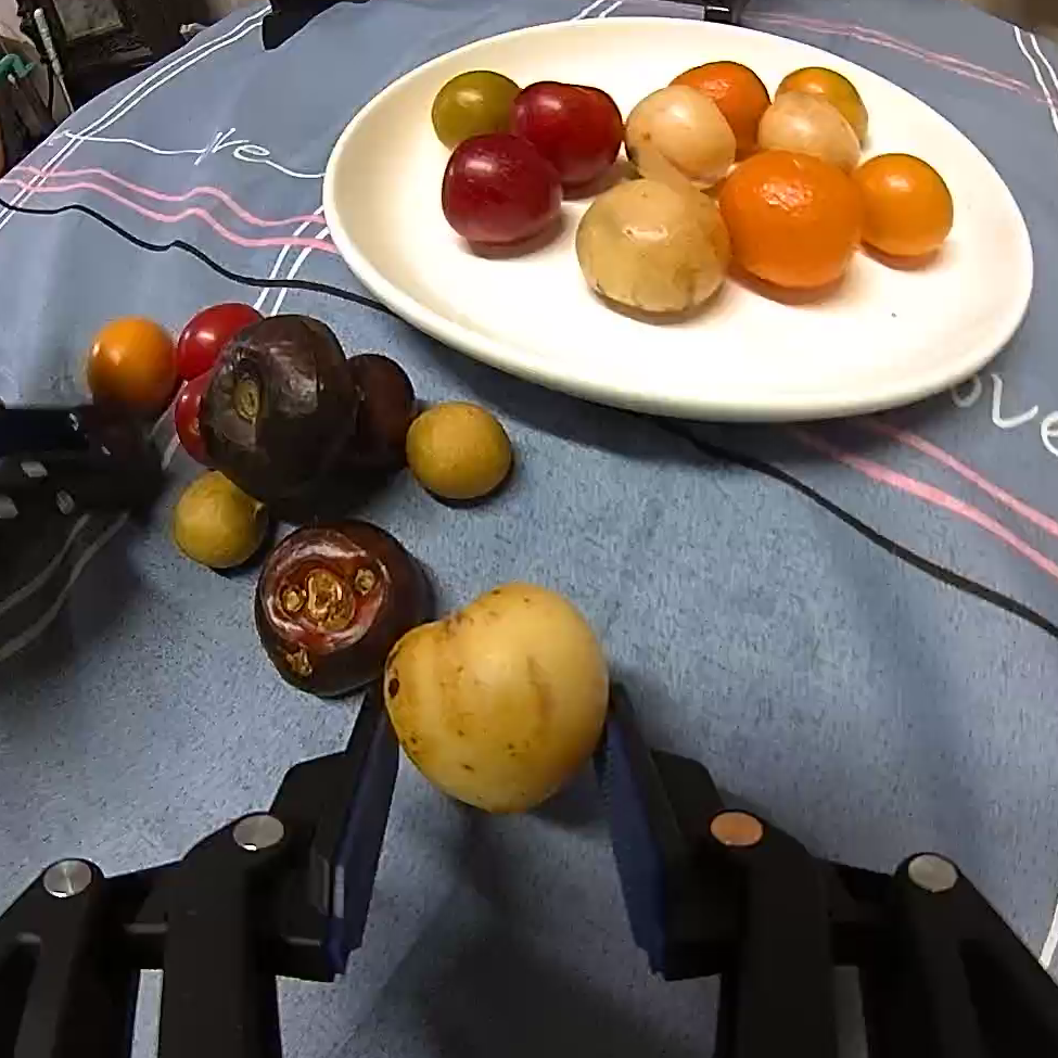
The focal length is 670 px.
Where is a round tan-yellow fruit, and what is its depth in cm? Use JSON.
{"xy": [494, 691], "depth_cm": 9.7}
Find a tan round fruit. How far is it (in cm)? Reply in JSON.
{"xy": [457, 447], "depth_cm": 16.3}
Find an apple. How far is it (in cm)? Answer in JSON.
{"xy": [572, 124], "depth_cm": 19.6}
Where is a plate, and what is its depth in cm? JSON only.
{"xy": [891, 334], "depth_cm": 17.3}
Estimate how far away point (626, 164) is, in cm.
22.8
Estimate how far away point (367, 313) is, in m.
0.21
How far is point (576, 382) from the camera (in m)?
0.15
